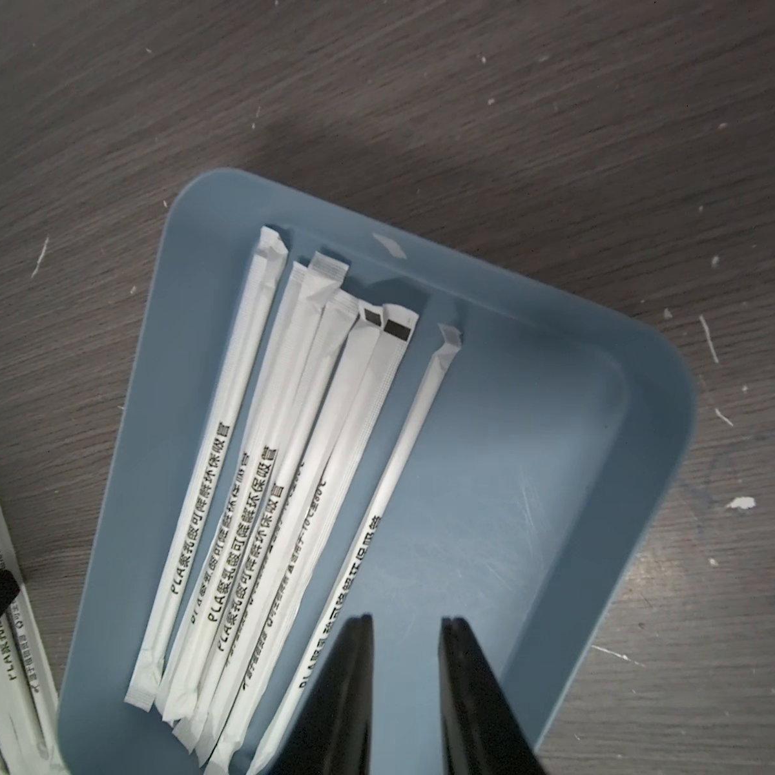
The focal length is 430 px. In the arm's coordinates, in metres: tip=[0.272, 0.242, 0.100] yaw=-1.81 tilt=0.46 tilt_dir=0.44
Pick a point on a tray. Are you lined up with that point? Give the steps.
Tray: at (555, 437)
Where the gripper would land: (484, 501)
Gap right in the picture ≈ 0.027 m
Gap up in the picture ≈ 0.026 m
Picture right, in the arm's axes = (cos(yaw), sin(yaw)) = (cos(-1.81), sin(-1.81)) = (-0.237, -0.972)
Picture up, in the arm's axes = (-sin(yaw), cos(yaw)) = (0.972, -0.237)
Move = gap right × picture right + gap up × picture up = 0.027 × (-0.237, -0.972) + 0.026 × (0.972, -0.237) = (0.019, -0.032) m
New position = tip + move = (0.272, 0.242) + (0.019, -0.032) = (0.291, 0.210) m
Distance to move = √(0.019² + (-0.032)²) = 0.037 m
Lined up (within 0.02 m)? 0.037 ≥ 0.02, so no
